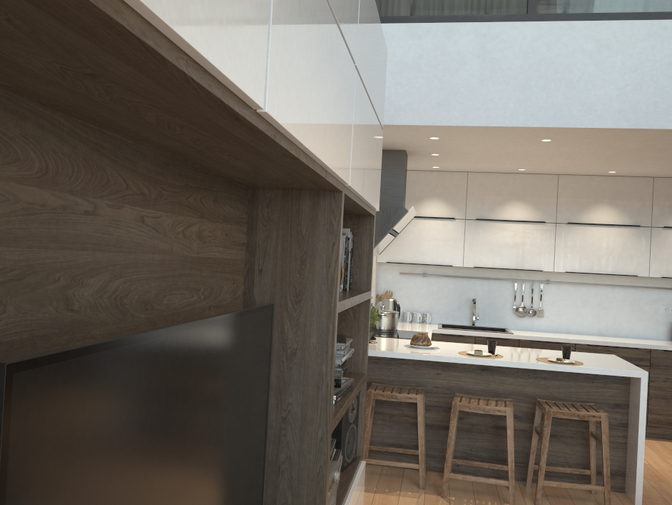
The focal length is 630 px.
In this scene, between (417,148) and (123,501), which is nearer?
(123,501)

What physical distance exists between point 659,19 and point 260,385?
3735mm

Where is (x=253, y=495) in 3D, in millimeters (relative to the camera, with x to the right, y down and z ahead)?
(-239, 704, 1834)

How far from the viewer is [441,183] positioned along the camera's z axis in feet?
20.8

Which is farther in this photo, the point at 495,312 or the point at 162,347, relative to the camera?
the point at 495,312

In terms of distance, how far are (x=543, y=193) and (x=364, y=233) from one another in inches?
146

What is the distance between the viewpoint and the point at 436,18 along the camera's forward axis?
4.34 m

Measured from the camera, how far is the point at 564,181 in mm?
6152

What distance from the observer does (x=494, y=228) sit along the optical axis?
6249 mm

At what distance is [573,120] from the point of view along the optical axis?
4.16 meters

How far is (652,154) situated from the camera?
4.93 meters

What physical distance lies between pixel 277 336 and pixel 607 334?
5214 millimetres

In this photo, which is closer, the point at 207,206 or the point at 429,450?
the point at 207,206

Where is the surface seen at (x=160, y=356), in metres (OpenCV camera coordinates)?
(-0.32, 0.19, 1.17)

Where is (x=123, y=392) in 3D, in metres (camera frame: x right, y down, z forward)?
(-0.35, 0.23, 1.03)

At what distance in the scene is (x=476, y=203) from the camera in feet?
20.6

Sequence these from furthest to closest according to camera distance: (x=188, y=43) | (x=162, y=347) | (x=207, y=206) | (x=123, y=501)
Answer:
(x=207, y=206)
(x=162, y=347)
(x=123, y=501)
(x=188, y=43)

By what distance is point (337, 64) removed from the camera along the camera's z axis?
5.63ft

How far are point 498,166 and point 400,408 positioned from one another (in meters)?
2.58

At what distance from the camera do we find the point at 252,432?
1.79m

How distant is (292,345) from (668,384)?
16.0 ft

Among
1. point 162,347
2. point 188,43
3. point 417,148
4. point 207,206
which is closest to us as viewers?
point 188,43

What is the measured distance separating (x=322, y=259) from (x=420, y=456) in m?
2.52
